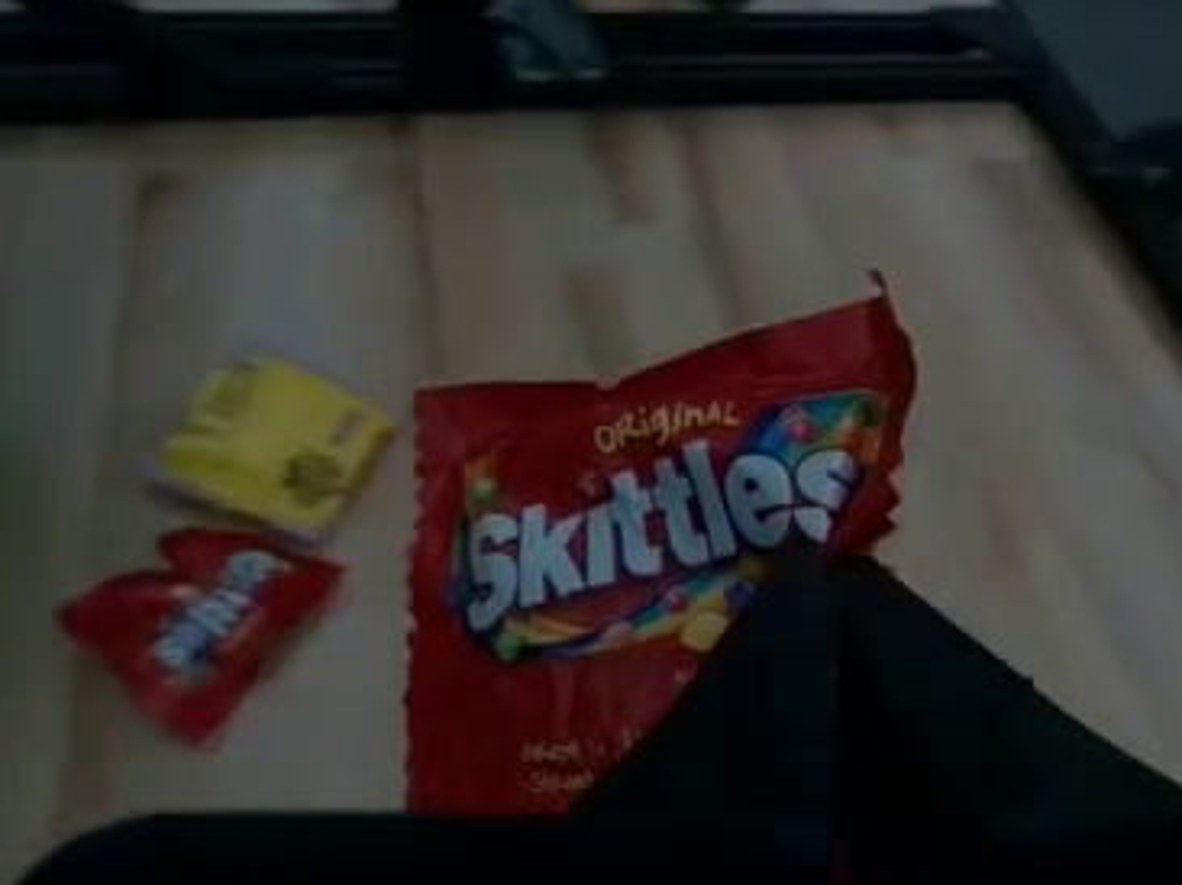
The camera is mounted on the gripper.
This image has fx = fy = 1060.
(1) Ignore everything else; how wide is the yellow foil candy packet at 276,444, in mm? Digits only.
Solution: 74
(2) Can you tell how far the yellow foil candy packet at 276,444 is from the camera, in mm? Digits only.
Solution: 415
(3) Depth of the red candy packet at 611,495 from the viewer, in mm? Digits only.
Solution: 122
